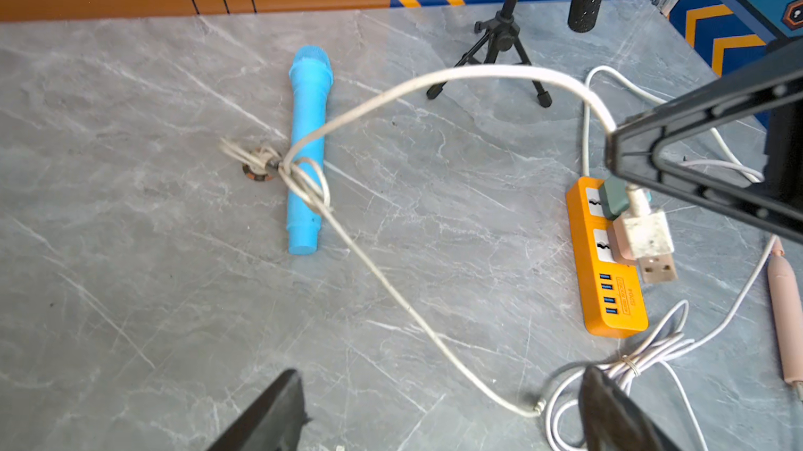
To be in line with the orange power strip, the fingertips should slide 17cm right.
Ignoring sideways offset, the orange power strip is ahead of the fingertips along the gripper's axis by 21cm.
